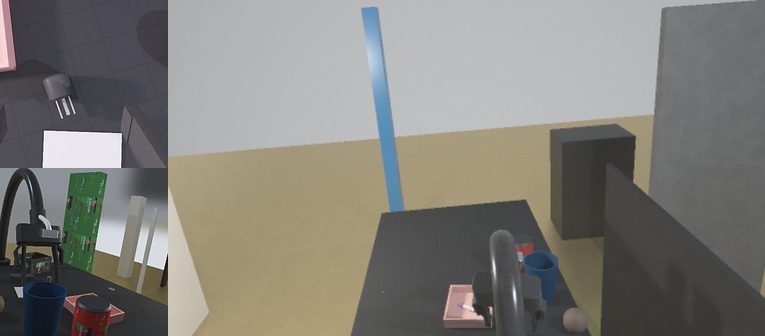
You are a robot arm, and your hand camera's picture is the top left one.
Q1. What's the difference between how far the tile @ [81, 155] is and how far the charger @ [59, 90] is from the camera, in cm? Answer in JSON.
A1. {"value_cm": 3.1}

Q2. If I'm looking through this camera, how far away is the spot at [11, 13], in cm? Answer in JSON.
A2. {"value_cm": 19.3}

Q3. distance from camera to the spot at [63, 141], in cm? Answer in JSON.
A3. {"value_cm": 18.8}

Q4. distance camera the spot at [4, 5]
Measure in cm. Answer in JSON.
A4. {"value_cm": 17.6}

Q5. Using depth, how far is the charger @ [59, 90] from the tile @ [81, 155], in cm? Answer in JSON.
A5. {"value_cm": 7.9}

